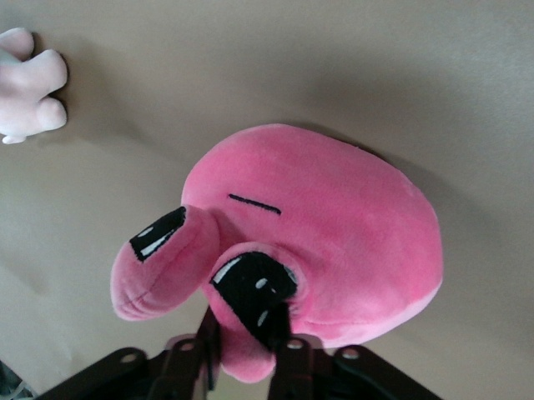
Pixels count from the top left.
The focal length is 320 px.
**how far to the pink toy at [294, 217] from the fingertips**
The fingertips are 0.057 metres from the pink toy at [294, 217].

